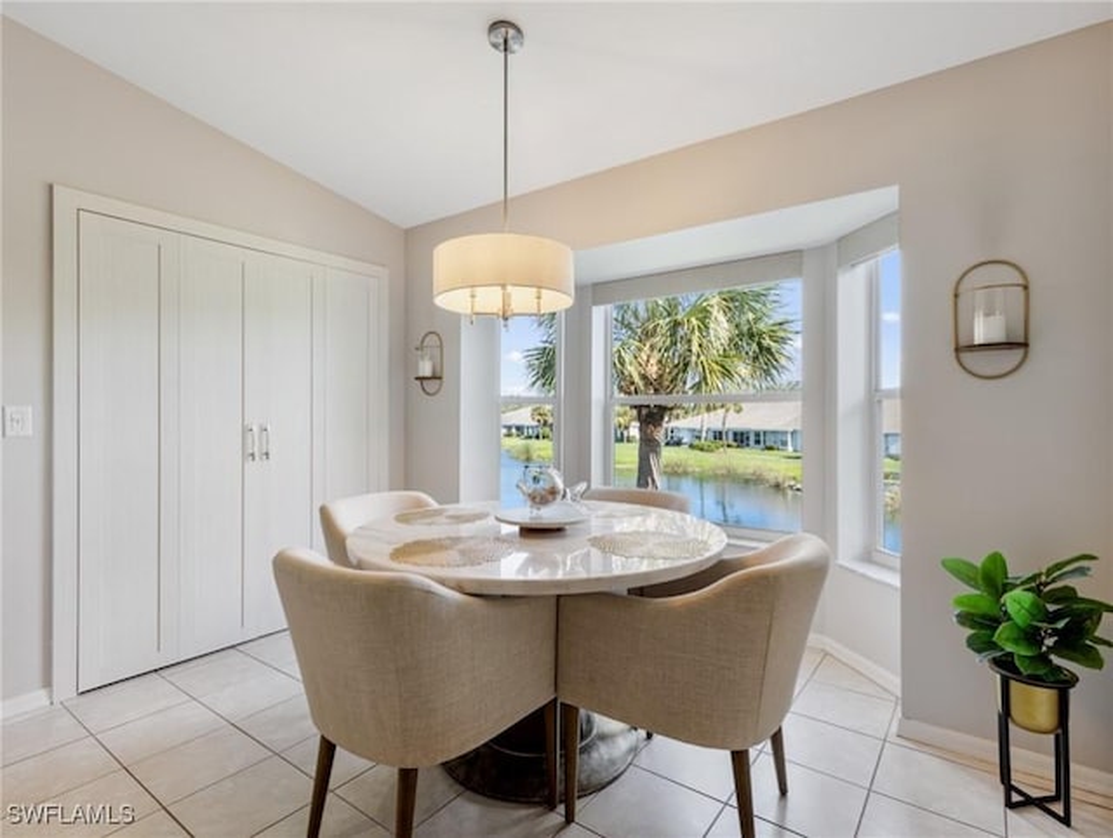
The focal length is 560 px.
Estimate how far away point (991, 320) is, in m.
1.852
